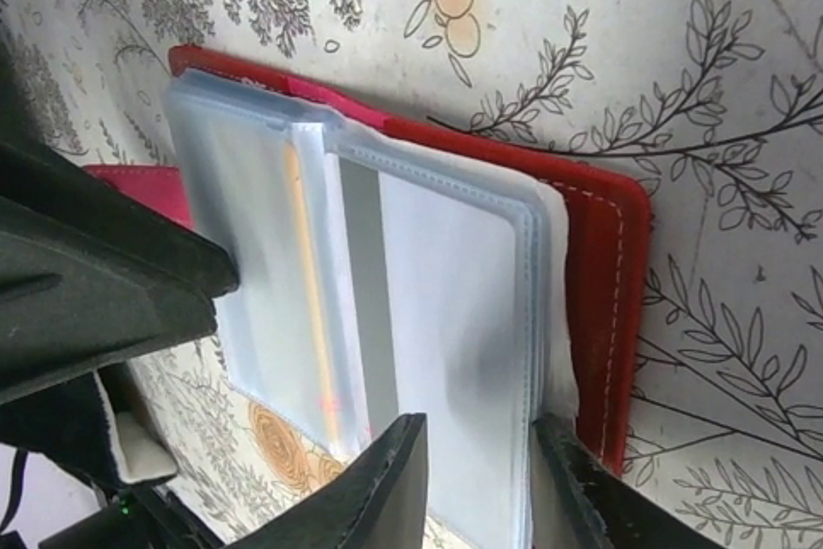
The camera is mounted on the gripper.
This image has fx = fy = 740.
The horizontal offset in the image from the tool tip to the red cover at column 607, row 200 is 0.02 m to the right.
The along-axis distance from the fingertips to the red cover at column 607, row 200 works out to 0.01 m.
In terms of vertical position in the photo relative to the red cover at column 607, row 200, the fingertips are further down.
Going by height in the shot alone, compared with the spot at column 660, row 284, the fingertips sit lower.
